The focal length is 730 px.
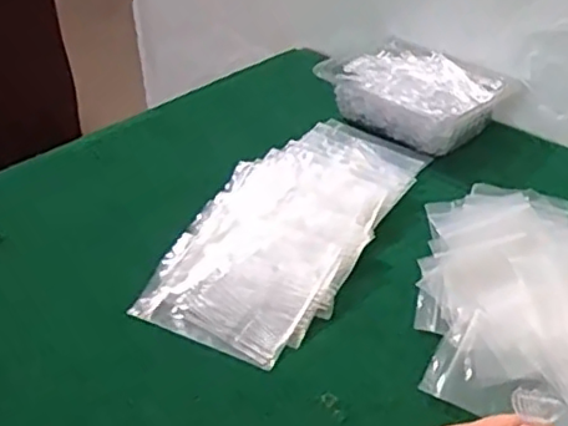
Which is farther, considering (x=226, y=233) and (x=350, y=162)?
(x=350, y=162)

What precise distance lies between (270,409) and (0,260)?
271 mm

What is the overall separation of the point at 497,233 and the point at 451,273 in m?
0.052

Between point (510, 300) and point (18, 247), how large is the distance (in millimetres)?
394

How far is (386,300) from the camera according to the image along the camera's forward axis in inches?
21.44

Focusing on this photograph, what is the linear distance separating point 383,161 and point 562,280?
0.206 m

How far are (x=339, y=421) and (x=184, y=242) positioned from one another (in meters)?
0.189

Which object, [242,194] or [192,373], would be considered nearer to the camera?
[192,373]

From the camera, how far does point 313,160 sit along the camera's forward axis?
0.659 meters

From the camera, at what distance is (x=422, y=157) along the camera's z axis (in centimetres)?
70.2

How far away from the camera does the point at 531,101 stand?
712 mm

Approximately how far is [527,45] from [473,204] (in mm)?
199

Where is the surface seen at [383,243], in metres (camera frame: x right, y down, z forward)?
(0.081, 0.025, 0.602)

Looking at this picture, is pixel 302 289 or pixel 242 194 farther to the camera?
pixel 242 194

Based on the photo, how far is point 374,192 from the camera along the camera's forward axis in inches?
24.05

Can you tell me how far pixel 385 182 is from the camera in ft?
2.082

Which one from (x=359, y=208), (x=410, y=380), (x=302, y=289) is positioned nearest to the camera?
(x=410, y=380)

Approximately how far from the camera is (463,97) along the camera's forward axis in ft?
2.274

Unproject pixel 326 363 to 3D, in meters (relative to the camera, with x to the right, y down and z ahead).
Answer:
(0.029, 0.102, 0.499)

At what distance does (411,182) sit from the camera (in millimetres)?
646

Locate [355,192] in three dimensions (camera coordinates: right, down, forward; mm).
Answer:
(60, -17, 614)

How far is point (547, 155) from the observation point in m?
0.706

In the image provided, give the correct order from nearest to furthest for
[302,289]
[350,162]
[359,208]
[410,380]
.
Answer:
[410,380], [302,289], [359,208], [350,162]
